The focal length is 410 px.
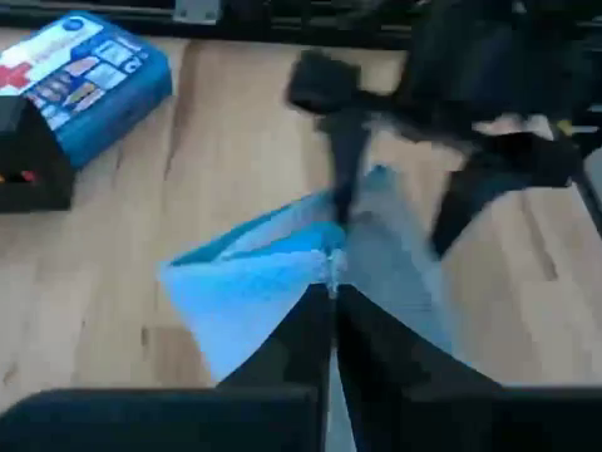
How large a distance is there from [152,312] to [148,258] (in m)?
0.049

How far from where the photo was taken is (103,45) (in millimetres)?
414

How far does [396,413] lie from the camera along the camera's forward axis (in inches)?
2.40

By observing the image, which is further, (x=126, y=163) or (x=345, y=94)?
(x=126, y=163)

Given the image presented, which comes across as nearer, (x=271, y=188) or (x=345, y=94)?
(x=345, y=94)

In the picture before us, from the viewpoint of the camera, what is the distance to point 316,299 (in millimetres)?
94

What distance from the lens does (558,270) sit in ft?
1.294

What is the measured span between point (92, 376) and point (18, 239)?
0.468ft

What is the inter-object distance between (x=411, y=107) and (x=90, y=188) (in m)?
0.299

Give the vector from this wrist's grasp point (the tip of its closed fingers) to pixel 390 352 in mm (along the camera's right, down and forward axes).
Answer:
(7, 1, -41)

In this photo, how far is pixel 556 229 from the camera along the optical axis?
419 millimetres

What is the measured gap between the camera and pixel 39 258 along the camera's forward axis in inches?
13.34

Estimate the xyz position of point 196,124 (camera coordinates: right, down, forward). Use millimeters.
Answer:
(-112, -108, 433)

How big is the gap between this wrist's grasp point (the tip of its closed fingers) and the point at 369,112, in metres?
0.162

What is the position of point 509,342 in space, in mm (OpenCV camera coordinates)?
(180, 100, 351)

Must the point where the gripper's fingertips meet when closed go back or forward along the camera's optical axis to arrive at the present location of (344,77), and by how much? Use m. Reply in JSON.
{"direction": "forward", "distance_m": 0.128}

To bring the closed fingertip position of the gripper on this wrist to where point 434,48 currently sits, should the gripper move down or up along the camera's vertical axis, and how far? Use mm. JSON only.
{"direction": "up", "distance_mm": 119}

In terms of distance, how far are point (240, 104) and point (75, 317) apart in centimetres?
27.3

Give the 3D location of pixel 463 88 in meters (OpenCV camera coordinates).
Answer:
(0.085, -0.072, 0.214)

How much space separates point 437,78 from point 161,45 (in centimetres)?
38.5

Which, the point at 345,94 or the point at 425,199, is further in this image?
the point at 425,199

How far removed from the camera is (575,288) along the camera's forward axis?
1.266 feet

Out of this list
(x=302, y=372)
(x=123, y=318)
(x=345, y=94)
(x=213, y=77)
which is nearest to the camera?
(x=302, y=372)

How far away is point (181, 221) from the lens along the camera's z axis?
1.221 ft

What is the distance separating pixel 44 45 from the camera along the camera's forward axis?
0.405 metres

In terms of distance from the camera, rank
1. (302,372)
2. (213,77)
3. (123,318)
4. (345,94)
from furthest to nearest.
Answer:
1. (213,77)
2. (123,318)
3. (345,94)
4. (302,372)

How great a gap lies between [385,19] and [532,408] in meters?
0.566
